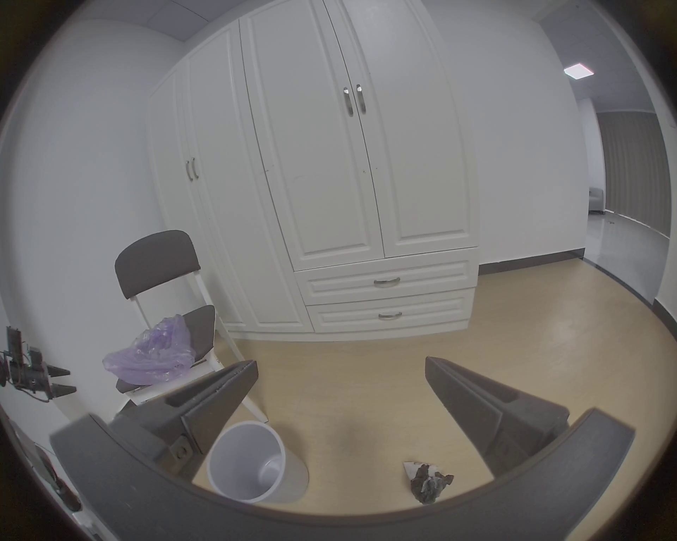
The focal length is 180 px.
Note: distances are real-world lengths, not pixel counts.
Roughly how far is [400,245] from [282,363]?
81.7 centimetres

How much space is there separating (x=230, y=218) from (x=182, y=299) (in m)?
0.888

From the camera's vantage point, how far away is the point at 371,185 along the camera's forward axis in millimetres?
612

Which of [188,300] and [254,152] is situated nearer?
[254,152]

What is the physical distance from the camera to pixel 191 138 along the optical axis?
60.5cm

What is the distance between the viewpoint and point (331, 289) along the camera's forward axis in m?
0.809

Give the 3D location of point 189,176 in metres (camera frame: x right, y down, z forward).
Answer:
(-0.743, -0.471, 0.686)

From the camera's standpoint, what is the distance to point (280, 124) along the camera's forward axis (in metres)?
0.558

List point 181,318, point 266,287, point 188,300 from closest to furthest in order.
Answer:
1. point 181,318
2. point 266,287
3. point 188,300

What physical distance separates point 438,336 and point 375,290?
423 millimetres

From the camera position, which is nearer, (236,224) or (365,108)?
(365,108)

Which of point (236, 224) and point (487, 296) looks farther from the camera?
point (487, 296)

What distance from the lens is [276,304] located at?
0.914 meters

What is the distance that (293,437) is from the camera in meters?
0.513

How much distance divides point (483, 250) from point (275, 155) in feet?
4.758

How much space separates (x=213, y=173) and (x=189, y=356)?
75.8 cm

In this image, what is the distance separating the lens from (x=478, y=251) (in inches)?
24.54

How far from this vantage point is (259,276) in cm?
85.5

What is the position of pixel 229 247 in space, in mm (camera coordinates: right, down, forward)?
(-543, -115, 818)

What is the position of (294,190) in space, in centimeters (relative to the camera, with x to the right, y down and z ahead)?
(-16.9, -30.9, 66.1)

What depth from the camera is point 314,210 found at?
26.89 inches

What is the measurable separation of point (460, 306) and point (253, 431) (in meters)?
0.926

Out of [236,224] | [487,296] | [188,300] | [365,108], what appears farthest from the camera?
[188,300]
